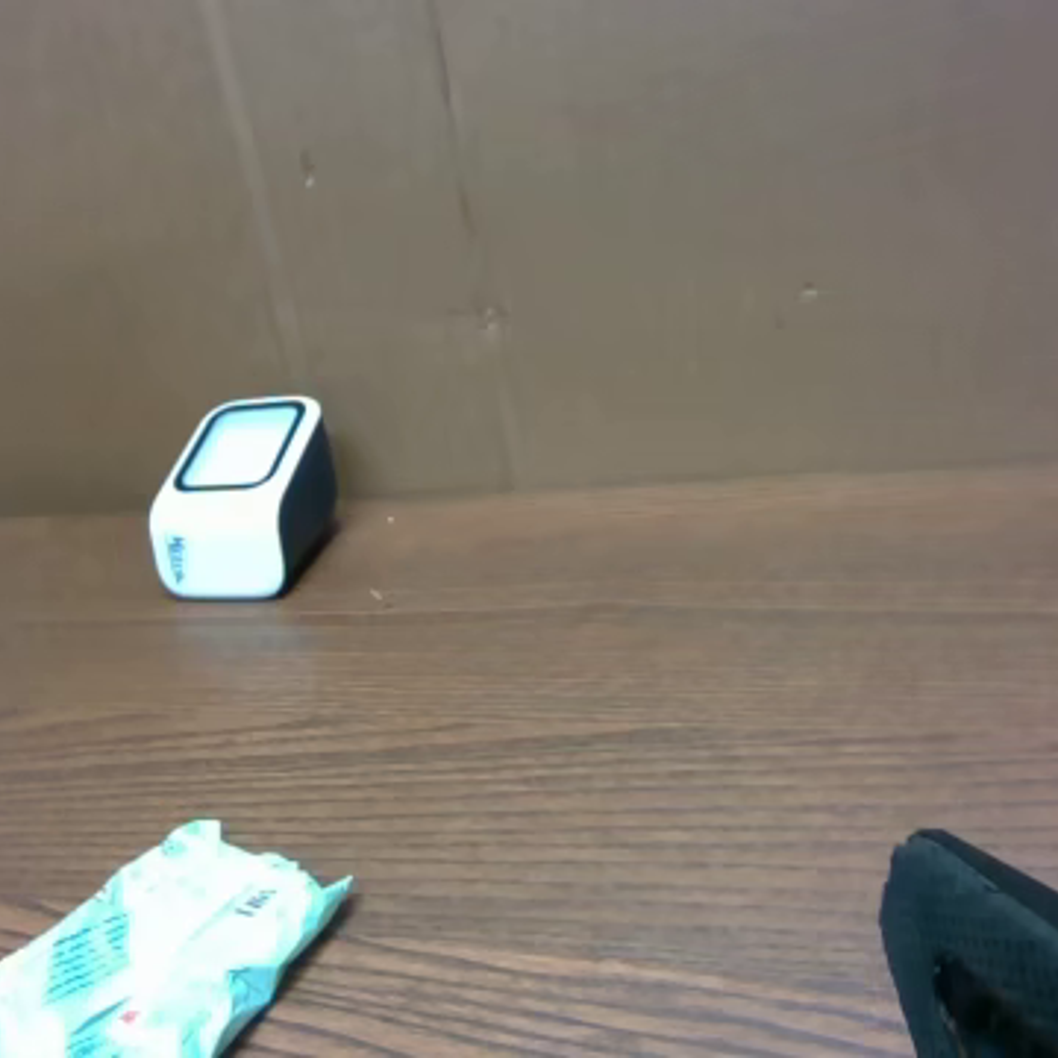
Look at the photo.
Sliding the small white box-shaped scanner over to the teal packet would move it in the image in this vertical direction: down.
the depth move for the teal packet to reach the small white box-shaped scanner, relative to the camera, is farther
